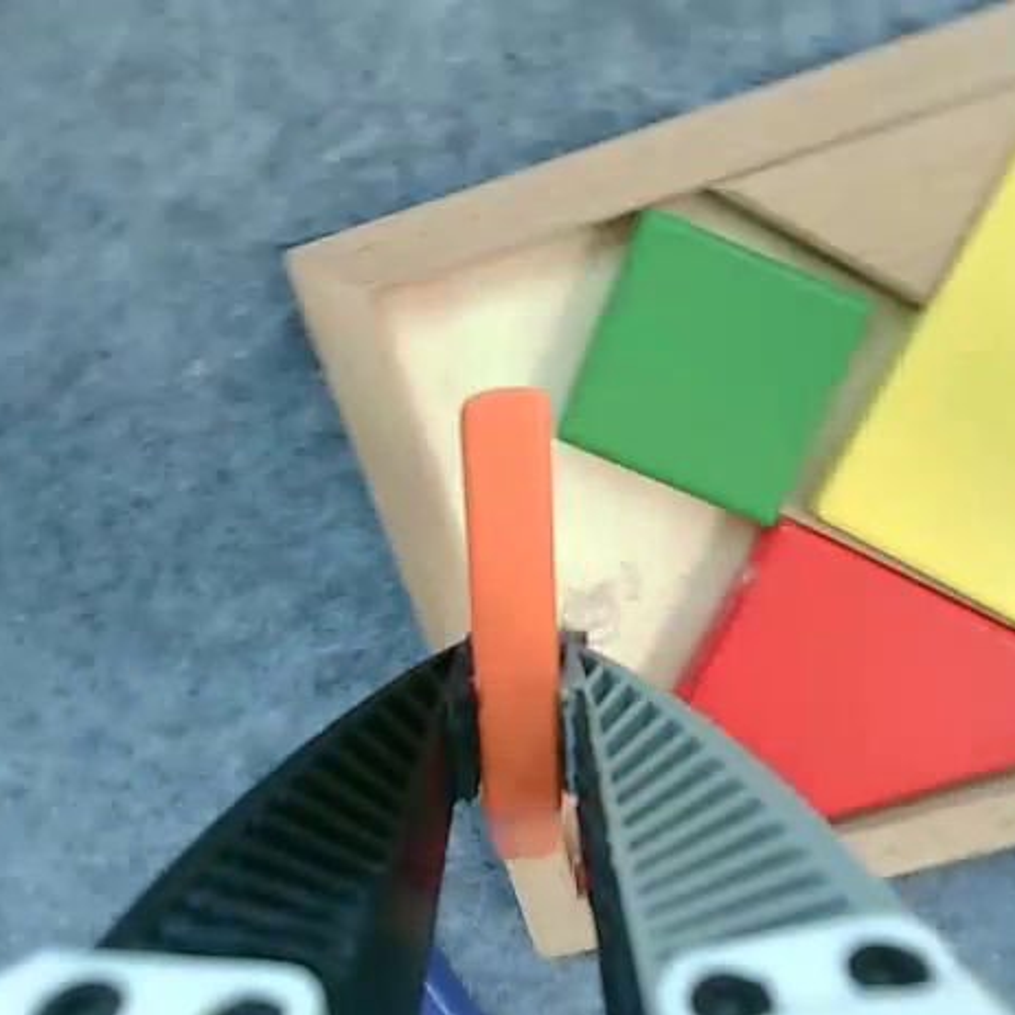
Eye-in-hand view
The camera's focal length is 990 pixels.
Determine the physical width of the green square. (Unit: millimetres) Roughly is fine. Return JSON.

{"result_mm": 35}

